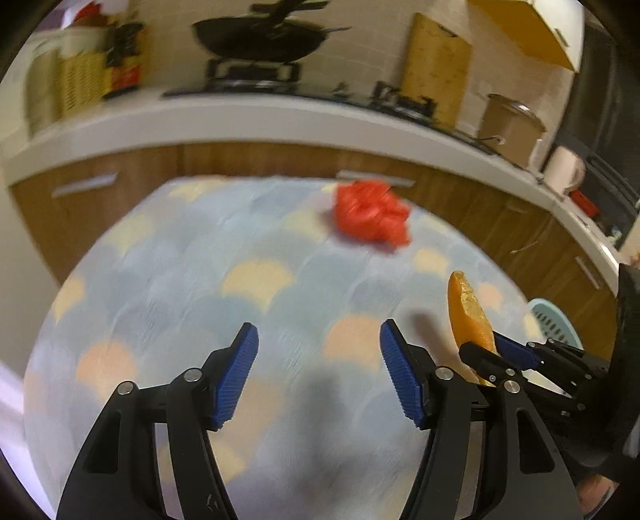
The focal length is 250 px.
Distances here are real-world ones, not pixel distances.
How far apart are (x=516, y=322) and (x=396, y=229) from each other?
20.5cm

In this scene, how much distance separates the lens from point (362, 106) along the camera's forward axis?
0.351 metres

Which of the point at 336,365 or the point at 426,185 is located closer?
the point at 336,365

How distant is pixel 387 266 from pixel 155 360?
0.733ft

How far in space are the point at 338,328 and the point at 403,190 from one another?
1.043 ft

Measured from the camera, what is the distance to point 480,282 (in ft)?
0.876

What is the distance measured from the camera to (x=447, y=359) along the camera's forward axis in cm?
18.2

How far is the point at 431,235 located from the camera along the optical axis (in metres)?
0.307

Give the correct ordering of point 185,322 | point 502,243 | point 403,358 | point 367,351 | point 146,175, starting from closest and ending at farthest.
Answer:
point 403,358, point 185,322, point 367,351, point 146,175, point 502,243

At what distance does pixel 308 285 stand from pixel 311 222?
0.085 meters

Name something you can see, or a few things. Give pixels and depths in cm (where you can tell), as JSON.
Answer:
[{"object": "pale blue perforated basket", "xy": [556, 324]}, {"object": "crumpled red plastic bag", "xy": [372, 215], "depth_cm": 24.0}, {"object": "patterned tablecloth", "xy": [200, 260], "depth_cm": 19.5}]

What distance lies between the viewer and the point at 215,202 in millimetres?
248

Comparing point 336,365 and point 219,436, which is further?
point 336,365

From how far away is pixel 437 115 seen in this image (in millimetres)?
780

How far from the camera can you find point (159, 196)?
9.21 inches

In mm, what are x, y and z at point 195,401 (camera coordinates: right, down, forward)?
(-39, 43, 62)

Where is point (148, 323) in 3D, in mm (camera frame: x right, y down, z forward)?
(-126, 43, 145)

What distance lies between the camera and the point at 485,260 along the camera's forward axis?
0.305 metres
